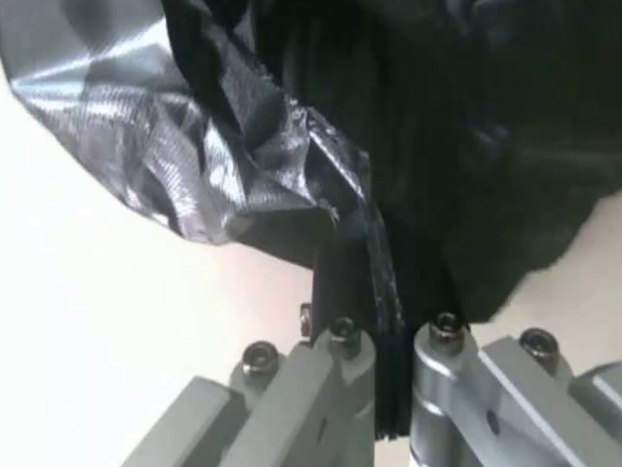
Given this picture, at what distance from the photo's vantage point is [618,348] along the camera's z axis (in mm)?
362

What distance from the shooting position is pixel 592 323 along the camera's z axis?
1.159 ft

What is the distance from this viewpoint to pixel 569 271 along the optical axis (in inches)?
12.82

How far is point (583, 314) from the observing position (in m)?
0.349

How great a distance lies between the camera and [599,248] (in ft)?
1.012
